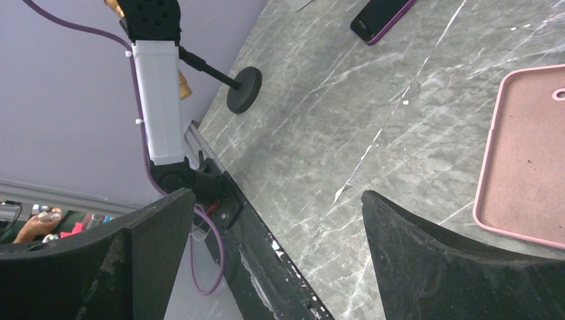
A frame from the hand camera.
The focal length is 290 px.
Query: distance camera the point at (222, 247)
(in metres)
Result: 0.488 m or so.
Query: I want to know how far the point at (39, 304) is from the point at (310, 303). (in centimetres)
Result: ~34.0 cm
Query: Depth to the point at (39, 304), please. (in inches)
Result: Depth: 2.3 in.
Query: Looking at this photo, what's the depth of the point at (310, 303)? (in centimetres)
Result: Approximately 35.4 cm.
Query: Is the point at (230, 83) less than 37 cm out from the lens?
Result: No.
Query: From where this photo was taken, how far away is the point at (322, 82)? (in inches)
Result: It's roughly 18.5 in from the lens.
